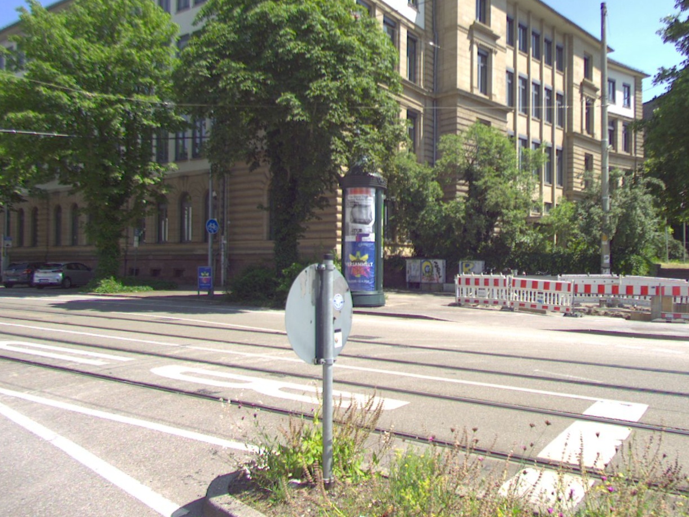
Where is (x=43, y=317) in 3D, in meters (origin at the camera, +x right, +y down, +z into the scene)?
(-8.53, 1.63, 17.04)

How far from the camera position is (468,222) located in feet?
80.8

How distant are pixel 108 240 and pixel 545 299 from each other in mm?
20410

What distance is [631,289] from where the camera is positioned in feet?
50.9

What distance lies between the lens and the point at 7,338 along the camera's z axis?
40.2 feet

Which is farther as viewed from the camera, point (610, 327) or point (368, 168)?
point (368, 168)

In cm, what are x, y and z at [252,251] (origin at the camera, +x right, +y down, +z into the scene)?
(-475, -39, 3013)

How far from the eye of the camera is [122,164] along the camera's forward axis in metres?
31.9

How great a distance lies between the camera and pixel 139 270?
3636 centimetres

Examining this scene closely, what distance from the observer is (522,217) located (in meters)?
24.6

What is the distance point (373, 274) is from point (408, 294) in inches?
285

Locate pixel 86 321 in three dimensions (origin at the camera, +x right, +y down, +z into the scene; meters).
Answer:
(-6.68, 1.61, 15.49)

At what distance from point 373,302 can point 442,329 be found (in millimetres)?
5577

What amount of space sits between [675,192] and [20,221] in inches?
1848

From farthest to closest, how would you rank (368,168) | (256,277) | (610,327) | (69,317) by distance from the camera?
(256,277)
(368,168)
(69,317)
(610,327)

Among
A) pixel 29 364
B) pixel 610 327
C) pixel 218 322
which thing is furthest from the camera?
pixel 218 322

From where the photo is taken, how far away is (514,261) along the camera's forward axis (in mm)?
24442

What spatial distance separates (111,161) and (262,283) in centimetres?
1124

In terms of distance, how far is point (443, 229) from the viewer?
88.5 feet

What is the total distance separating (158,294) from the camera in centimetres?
2878

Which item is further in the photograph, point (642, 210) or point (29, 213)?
point (29, 213)

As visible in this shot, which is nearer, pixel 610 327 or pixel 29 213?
pixel 610 327

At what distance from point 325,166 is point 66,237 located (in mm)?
27900
